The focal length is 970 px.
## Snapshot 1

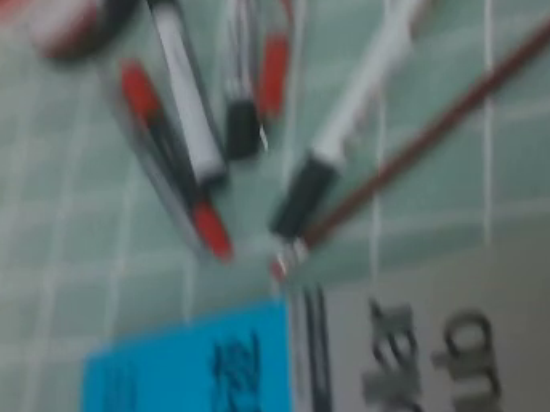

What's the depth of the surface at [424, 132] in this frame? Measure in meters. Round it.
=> 0.39 m
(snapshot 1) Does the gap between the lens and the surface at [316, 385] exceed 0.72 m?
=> nope
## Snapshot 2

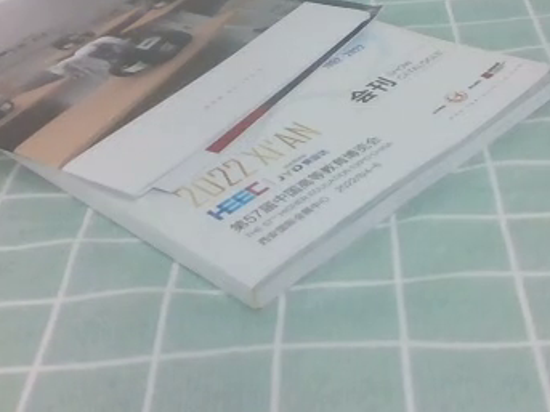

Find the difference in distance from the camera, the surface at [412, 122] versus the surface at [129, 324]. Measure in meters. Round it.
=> 0.09 m
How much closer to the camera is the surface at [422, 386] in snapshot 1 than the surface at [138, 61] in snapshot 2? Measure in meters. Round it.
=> 0.25 m
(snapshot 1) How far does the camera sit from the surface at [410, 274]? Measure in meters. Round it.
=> 0.34 m
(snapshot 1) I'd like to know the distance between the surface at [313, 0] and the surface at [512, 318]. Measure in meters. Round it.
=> 0.20 m
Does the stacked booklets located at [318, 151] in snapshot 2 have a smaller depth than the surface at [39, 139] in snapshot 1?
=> yep
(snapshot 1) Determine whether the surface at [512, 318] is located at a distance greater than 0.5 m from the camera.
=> nope
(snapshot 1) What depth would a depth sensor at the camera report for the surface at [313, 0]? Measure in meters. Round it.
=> 0.45 m
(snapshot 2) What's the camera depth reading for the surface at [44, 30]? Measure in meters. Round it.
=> 0.62 m
